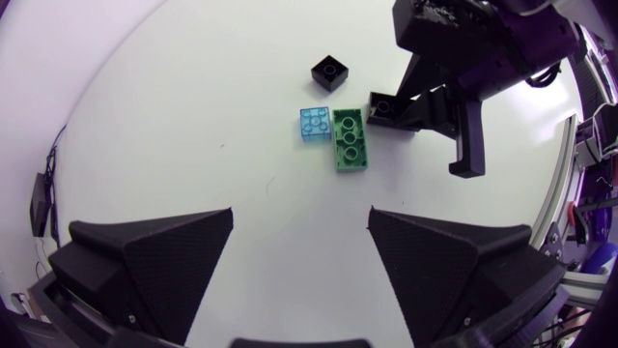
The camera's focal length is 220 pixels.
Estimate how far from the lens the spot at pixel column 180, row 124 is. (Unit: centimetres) 27.8
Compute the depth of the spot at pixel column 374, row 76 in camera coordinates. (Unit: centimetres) 25.0
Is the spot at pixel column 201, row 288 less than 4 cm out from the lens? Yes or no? no
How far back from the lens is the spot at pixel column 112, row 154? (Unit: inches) 11.6
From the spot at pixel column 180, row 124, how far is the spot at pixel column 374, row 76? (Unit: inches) 10.6
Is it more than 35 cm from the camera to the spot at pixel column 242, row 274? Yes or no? no
